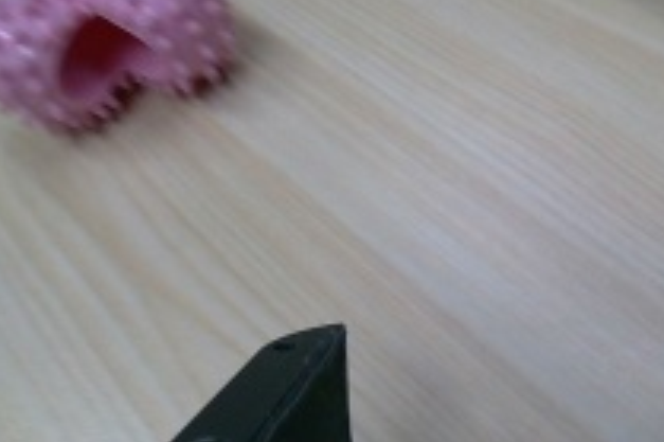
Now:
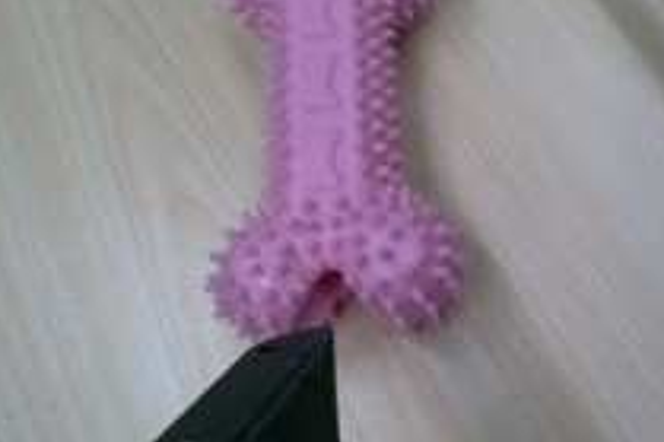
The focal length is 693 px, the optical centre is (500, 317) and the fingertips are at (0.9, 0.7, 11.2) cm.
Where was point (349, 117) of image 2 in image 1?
out of view
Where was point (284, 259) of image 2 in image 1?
[31, 2]
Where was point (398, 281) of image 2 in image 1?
[167, 20]
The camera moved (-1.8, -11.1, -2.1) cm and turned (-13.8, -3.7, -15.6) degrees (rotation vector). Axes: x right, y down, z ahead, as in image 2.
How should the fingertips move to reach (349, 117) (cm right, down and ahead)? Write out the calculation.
Same point in image 1: out of view, so can't triangulate
Depth by eye ≈ 16.2 cm
Right of the camera = (x - centre x) × depth / focal length = (349 - 500) × 16.2 / 693 = -3.5 cm
Down from the camera = (y - centre y) × depth / focal length = (117 - 317) × 16.2 / 693 = -4.7 cm
Offset = (right, down, depth) - fingertips = (-3.5, -4.7, 16.2) - (0.9, 0.7, 11.2) = (-4.4, -5.4, 5.0) cm
Between the fingers? no
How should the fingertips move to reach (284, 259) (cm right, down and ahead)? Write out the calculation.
Same point in image 1: (31, 2)
Lens distortion: small
With the camera's turn undone = (31, 2) rotated by (13.8, 3.7, 15.6) degrees = (155, -343)
Disparity in y = -343 - 259 = -602 px
Pixels from centre = -343 - 317 = -660 px
Depth = (focal length × move down - pixels from centre × move ahead) / disparity = (693 × (-11.1) - (-660) × (-2.1)) / (-602) = (-7692.3 - 1386) / (-602) = -9078.3 / (-602) = 15.1 cm
Right of the camera = (x - centre x) × depth / focal length = (284 - 500) × 15.1 / 693 = -4.7 cm
Down from the camera = (y - centre y) × depth / focal length = (259 - 317) × 15.1 / 693 = -1.3 cm
Offset = (right, down, depth) - fingertips = (-4.7, -1.3, 15.1) - (0.9, 0.7, 11.2) = (-5.6, -2.0, 3.9) cm
Between the fingers? no
